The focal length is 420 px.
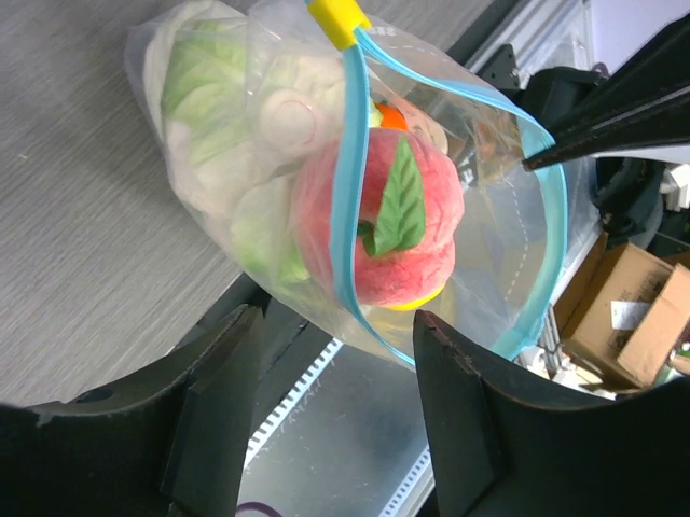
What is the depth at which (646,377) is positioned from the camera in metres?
1.097

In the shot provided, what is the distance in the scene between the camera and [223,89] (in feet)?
0.599

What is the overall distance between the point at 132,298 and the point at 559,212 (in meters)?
0.297

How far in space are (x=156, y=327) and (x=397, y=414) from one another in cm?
39.9

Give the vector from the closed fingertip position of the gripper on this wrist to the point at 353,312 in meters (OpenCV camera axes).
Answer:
(0.006, 0.001, 0.006)

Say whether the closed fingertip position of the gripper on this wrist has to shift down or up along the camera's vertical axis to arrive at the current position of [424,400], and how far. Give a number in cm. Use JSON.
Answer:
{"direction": "down", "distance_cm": 2.4}

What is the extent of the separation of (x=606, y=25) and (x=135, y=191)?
708mm

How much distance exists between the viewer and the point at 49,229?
273 mm

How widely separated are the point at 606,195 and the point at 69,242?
0.902m

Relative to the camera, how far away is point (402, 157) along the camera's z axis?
0.144 metres

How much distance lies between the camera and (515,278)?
0.790 feet

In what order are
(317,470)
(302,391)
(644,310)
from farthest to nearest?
(644,310) → (317,470) → (302,391)

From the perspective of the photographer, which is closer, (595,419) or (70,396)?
(595,419)

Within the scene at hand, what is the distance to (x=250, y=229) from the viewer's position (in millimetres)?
179

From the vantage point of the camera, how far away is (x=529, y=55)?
0.563 meters

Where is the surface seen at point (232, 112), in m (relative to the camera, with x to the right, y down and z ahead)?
(-0.049, -0.064, 0.182)

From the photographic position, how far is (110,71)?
269mm

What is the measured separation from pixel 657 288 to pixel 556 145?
1.271 meters

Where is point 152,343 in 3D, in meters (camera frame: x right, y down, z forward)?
(-0.158, 0.067, 0.344)

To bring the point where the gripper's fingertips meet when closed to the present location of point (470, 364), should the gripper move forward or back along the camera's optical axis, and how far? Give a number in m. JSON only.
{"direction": "back", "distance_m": 0.059}

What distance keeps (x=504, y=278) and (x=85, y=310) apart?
287 millimetres

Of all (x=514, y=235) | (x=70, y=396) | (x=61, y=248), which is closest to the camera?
(x=514, y=235)

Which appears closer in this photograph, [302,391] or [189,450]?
[189,450]

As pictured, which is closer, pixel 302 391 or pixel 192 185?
pixel 192 185

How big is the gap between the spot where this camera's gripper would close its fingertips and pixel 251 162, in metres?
0.077

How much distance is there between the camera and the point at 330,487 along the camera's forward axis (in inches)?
22.19

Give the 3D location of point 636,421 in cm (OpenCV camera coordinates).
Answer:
(2.9, 1.6, 4.1)
